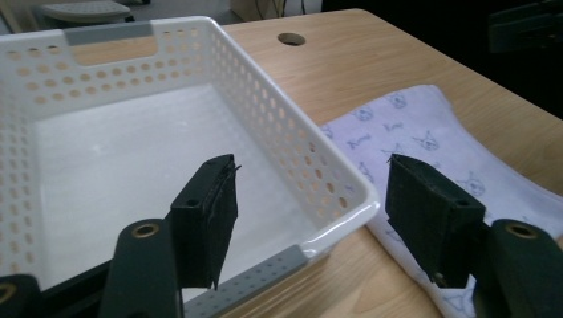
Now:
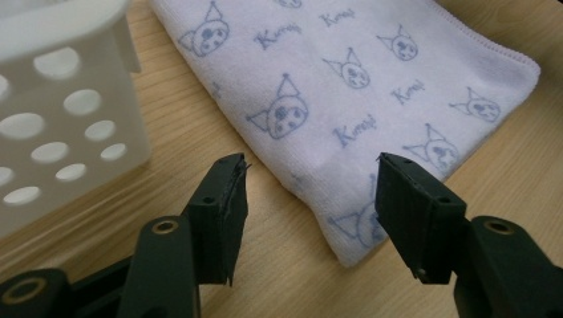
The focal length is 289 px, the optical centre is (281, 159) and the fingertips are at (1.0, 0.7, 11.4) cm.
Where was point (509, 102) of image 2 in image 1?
[556, 230]
